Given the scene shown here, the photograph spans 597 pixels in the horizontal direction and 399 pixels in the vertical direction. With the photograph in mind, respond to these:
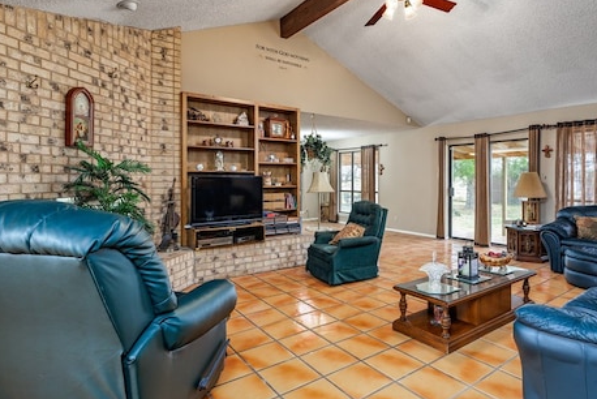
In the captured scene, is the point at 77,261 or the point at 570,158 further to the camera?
the point at 570,158

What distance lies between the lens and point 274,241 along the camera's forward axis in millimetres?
5276

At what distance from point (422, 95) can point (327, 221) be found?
513cm

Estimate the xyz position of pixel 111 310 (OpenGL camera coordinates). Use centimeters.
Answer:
(-74, -44, -159)

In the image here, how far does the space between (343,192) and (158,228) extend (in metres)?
6.60

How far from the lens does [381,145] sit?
893 centimetres

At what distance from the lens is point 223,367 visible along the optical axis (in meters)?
2.54

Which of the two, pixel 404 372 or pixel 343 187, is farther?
pixel 343 187

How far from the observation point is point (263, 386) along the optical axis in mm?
2396

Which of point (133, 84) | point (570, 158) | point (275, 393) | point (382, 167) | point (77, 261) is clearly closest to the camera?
point (77, 261)

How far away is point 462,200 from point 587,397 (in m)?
6.24

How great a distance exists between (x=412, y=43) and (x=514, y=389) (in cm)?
459

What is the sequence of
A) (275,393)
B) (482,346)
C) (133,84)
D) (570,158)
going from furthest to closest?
1. (570,158)
2. (133,84)
3. (482,346)
4. (275,393)

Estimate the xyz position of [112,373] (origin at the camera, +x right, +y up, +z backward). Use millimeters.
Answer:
(-776, -735, -1705)

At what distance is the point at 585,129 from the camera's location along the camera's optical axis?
5.19 metres

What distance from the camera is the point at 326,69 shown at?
20.5ft

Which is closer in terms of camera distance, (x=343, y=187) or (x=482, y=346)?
(x=482, y=346)

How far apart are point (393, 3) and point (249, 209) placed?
3131 mm

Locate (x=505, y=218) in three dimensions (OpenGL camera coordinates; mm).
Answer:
(4014, -364, -6701)

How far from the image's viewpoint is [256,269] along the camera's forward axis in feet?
16.9

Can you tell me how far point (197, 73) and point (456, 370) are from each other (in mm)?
4573

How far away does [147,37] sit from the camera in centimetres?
448

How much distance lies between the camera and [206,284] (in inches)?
86.2
